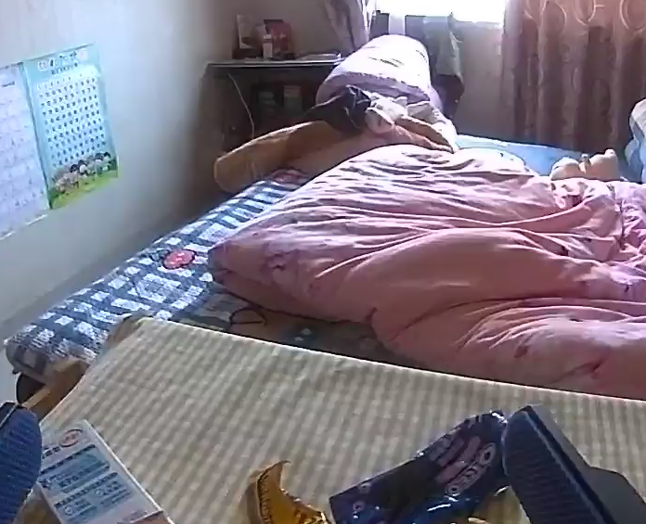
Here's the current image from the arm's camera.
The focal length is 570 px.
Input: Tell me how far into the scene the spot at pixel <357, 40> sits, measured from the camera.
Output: The scene depth at the spot at pixel <357, 40> is 2.68 m.
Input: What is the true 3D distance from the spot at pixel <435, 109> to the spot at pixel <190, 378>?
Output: The actual distance between the spot at pixel <435, 109> and the spot at pixel <190, 378> is close to 1.99 m.
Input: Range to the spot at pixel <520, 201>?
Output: The camera is separated from the spot at pixel <520, 201> by 1.20 m.
